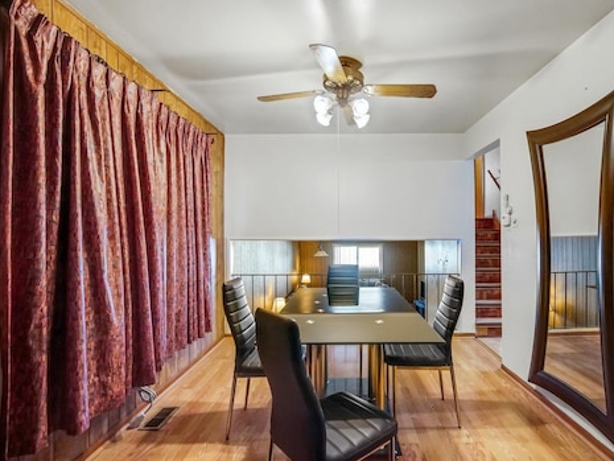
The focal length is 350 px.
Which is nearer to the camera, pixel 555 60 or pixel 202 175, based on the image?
pixel 555 60

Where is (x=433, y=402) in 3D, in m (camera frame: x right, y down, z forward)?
(0.99, 1.33, 2.61)

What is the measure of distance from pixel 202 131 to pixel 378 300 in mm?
2462

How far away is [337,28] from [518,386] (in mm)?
3047

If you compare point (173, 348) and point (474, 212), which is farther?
point (474, 212)

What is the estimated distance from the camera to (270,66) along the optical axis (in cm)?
262

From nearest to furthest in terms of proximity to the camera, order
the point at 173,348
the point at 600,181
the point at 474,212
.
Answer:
the point at 600,181 → the point at 173,348 → the point at 474,212

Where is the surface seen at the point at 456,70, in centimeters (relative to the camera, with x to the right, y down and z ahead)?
(114, -120, 258)

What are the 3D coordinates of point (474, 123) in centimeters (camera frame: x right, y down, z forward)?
(192, -121, 384)

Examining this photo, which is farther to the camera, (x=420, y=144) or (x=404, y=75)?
(x=420, y=144)

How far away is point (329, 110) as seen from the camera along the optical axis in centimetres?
255

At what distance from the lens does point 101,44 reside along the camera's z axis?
2.29 m

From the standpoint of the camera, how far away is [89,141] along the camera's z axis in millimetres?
1937

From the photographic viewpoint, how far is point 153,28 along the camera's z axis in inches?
87.3

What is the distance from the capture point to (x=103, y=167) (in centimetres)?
207

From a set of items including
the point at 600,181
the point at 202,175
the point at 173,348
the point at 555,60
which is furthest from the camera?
the point at 202,175

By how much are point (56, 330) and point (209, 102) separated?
2364 millimetres

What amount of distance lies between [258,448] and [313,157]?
319 cm

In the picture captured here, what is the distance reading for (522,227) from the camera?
9.25 feet

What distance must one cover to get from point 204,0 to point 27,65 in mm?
868

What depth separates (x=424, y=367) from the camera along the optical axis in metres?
2.29

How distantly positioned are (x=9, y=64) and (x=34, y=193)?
52 centimetres

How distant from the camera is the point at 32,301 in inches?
63.6
